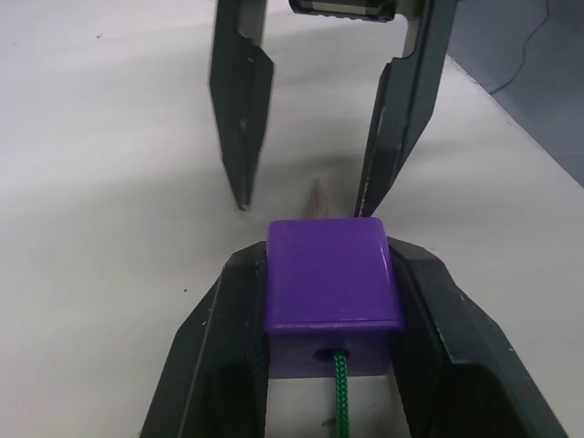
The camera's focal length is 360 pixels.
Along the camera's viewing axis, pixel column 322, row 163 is 13.8 cm out.
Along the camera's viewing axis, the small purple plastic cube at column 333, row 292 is 7.5 cm out.
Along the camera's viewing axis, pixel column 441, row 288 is 6.9 cm out.
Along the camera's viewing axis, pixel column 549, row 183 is 12.8 cm out.
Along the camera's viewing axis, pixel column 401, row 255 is 8.0 cm out.
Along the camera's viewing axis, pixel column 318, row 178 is 13.4 cm out.
